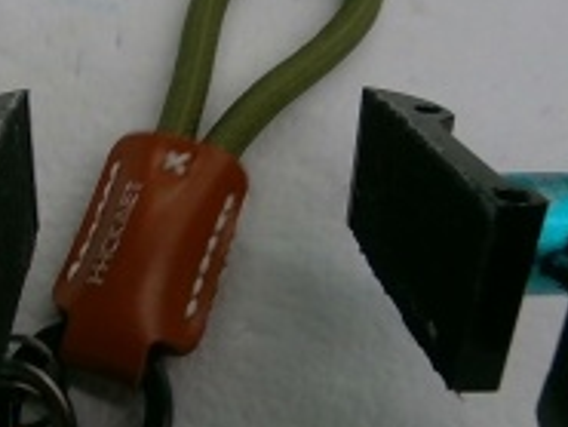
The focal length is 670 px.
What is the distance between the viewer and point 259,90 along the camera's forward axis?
0.117 meters

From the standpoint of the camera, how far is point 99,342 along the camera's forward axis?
3.68 inches

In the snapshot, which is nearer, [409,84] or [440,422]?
[440,422]

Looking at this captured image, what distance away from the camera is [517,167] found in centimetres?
13.2

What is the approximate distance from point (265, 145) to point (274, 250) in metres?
0.020

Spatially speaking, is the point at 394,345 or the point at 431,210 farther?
the point at 394,345

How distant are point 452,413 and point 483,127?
2.05 inches

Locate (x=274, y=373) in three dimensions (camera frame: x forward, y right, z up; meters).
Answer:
(0.110, -0.002, -0.025)

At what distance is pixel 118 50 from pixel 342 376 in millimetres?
71

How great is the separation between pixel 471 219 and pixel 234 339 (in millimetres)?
49

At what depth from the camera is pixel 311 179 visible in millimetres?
122

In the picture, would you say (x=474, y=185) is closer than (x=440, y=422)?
Yes

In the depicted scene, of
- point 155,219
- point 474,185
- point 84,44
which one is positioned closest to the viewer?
point 474,185

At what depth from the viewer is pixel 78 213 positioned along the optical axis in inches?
4.36

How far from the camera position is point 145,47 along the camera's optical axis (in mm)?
125

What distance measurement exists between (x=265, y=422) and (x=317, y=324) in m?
0.018

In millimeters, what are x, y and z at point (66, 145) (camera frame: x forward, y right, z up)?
(115, -39, 12)

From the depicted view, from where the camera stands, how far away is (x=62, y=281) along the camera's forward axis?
0.319 feet

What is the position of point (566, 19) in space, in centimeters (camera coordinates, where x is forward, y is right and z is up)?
(14.6, 5.5, 3.9)

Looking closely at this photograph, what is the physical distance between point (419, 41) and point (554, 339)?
5.9cm

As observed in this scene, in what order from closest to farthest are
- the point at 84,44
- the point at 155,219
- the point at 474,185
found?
the point at 474,185
the point at 155,219
the point at 84,44

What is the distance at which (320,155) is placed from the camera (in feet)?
0.408

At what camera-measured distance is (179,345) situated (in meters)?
0.096
